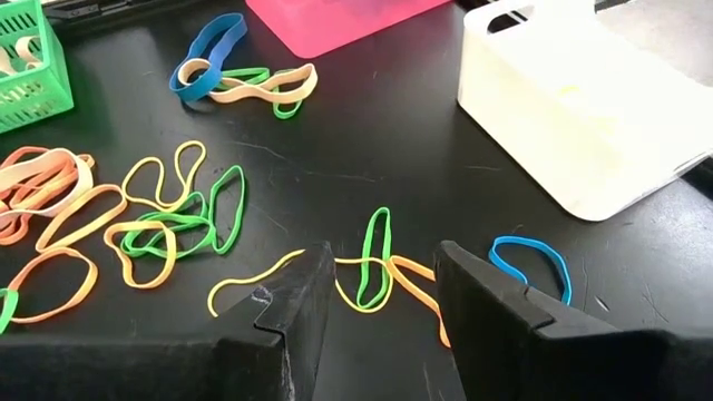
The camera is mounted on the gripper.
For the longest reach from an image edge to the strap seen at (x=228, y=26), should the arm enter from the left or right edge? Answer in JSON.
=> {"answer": "right"}
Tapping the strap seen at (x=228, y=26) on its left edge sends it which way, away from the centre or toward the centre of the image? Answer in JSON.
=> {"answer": "toward the centre"}
